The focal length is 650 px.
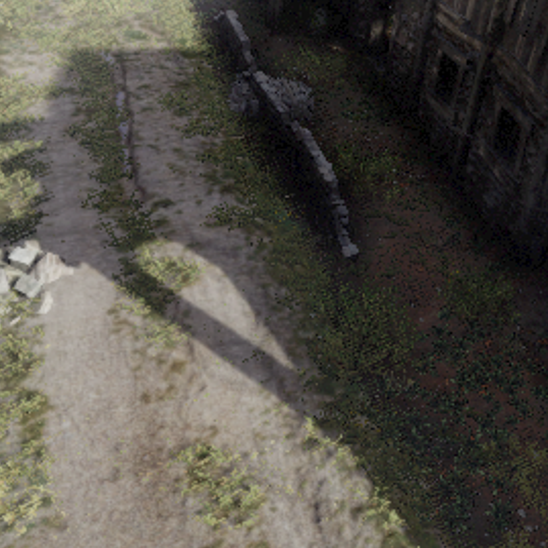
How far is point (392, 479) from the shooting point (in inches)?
318

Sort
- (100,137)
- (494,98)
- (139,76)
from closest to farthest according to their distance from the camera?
(494,98) → (100,137) → (139,76)

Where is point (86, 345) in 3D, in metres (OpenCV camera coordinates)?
(-2.29, 0.85, 9.40)

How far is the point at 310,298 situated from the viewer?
10.3 m

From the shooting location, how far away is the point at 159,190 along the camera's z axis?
39.5 ft

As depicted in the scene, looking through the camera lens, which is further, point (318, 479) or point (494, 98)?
point (494, 98)

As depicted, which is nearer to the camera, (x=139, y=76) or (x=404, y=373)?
(x=404, y=373)

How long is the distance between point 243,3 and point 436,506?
1531 centimetres

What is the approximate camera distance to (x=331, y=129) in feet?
46.4

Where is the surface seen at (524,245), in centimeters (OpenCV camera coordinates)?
(445, -50, 1092)

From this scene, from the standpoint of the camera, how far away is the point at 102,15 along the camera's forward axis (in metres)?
17.0

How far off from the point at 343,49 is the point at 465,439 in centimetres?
1201

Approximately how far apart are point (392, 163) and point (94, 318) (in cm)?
622

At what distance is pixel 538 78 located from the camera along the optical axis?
996 cm

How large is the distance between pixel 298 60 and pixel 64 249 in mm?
8505

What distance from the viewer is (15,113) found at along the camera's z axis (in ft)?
43.7

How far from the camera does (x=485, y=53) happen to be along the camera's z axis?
37.0 ft

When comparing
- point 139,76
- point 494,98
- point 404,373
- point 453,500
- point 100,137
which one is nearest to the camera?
point 453,500

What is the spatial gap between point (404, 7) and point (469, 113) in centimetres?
405

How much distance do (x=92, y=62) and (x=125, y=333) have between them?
8072 mm

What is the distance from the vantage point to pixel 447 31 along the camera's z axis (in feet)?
41.6

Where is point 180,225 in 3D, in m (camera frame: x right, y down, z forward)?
(-1.42, -0.88, 11.35)

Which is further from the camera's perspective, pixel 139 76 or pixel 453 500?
pixel 139 76
